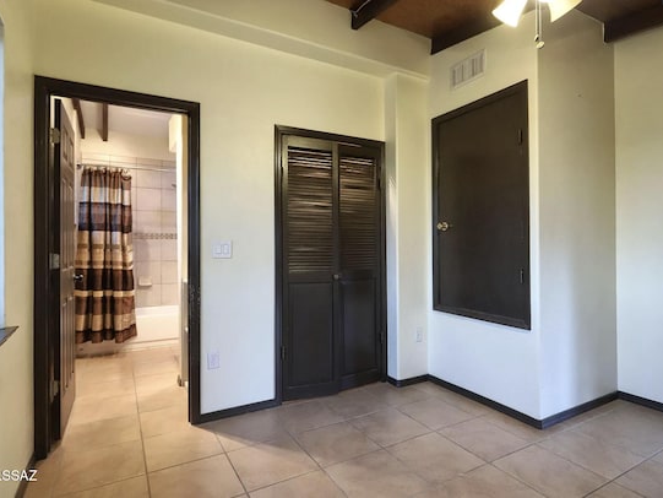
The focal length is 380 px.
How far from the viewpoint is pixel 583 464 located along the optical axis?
1951 mm

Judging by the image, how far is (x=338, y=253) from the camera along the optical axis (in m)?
2.92

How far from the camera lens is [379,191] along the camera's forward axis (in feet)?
10.2

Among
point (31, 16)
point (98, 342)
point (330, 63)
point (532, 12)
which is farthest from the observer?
point (98, 342)

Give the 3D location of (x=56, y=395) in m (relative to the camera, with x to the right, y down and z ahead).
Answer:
(-1.58, 0.85, 2.15)

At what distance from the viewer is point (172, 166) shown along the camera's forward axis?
192 inches

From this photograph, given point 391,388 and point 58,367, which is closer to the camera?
point 58,367

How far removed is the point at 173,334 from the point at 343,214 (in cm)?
272

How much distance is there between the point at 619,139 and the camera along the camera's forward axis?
9.01 feet

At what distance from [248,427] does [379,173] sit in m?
2.11

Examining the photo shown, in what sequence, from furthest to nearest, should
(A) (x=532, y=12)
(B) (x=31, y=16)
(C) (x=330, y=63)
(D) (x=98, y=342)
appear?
(D) (x=98, y=342)
(C) (x=330, y=63)
(A) (x=532, y=12)
(B) (x=31, y=16)

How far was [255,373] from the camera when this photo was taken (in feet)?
8.45

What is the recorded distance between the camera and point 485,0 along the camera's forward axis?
250 cm

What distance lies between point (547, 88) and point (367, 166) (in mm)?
1313

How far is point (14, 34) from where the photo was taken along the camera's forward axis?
1.64 metres

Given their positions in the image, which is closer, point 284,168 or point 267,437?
point 267,437

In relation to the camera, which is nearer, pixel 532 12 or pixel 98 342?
pixel 532 12

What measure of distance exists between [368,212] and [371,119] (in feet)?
2.52

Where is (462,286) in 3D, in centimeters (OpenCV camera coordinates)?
(99, 28, 284)

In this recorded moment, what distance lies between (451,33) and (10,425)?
3.59m

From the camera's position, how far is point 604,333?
8.88 feet

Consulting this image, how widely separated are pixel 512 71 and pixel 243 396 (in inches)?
110

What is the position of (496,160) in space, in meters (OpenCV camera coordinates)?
(1.13, -0.61, 2.58)
